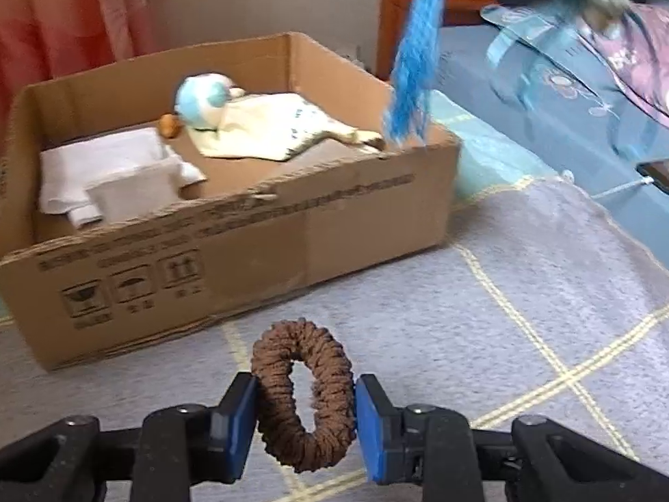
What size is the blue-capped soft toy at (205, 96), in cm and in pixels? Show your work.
Actual size ≈ 4.9 cm
Endpoints: (185, 123), (223, 74)
Size in the image = √((223 - 185)² + (123 - 74)²) = 62 px
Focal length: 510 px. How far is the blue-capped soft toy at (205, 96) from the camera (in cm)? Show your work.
Distance from the camera = focal length × actual size / size in the image = 510 × 4.9 / 62 = 40.3 cm
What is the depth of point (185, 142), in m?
0.398
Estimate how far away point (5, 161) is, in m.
0.264
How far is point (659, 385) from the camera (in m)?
0.232
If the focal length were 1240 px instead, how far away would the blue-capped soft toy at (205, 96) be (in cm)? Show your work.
Distance from the camera = focal length × actual size / size in the image = 1240 × 4.9 / 62 = 98.0 cm
